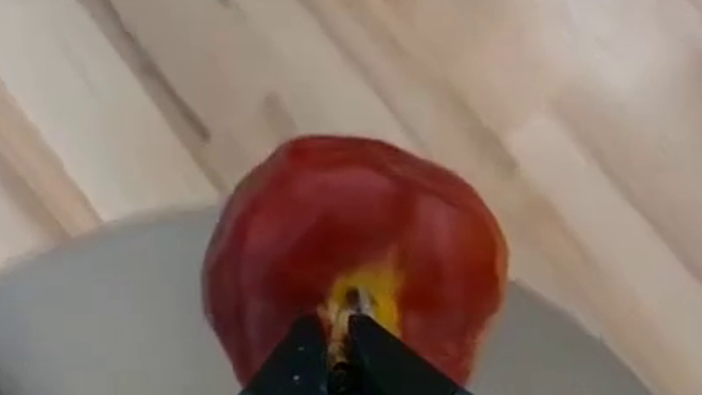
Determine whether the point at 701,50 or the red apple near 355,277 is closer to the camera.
the red apple near 355,277
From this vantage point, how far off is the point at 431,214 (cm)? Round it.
~13 centimeters
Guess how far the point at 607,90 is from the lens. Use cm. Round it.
~23 centimeters
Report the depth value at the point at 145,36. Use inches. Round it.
~9 inches
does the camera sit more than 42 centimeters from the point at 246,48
no
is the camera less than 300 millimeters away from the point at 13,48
yes
